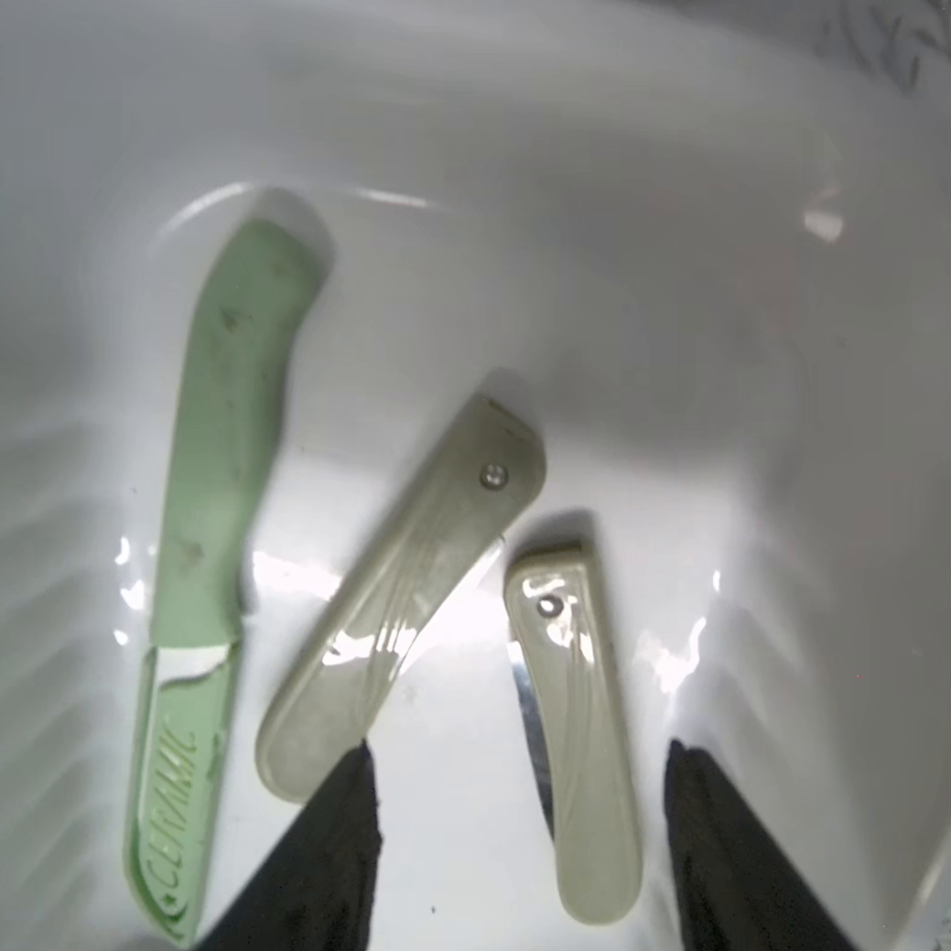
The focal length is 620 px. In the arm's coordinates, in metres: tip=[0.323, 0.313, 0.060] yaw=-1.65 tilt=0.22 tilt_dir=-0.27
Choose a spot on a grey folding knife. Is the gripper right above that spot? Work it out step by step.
Grey folding knife: pixel (406, 598)
Going straight down, the gripper lands at: (529, 613)
Error right in the image ≈ -0.027 m
Error up in the image ≈ 0.005 m
Image right, in the arm's axes = (cos(yaw), sin(yaw)) = (cos(-1.65), sin(-1.65)) = (-0.079, -0.997)
Image up, in the arm's axes = (-sin(yaw), cos(yaw)) = (0.997, -0.079)
Move = error right · image right + error up · image up = -0.027 · (-0.079, -0.997) + 0.005 · (0.997, -0.079) = (0.007, 0.027) m
New position = tip + move = (0.323, 0.313) + (0.007, 0.027) = (0.330, 0.340) m
Length of the move = √(0.007² + 0.027²) = 0.028 m
Lined up (within 0.02 m)? 0.028 ≥ 0.02, so no
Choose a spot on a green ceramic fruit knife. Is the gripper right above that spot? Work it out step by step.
Green ceramic fruit knife: pixel (213, 426)
Going straight down, the gripper lands at: (529, 613)
Error right in the image ≈ -0.063 m
Error up in the image ≈ 0.043 m
Image right, in the arm's axes = (cos(yaw), sin(yaw)) = (cos(-1.65), sin(-1.65)) = (-0.079, -0.997)
Image up, in the arm's axes = (-sin(yaw), cos(yaw)) = (0.997, -0.079)
Move = error right · image right + error up · image up = -0.063 · (-0.079, -0.997) + 0.043 · (0.997, -0.079) = (0.048, 0.059) m
New position = tip + move = (0.323, 0.313) + (0.048, 0.059) = (0.371, 0.372) m
Length of the move = √(0.048² + 0.059²) = 0.076 m
Lined up (within 0.02 m)? 0.076 ≥ 0.02, so no
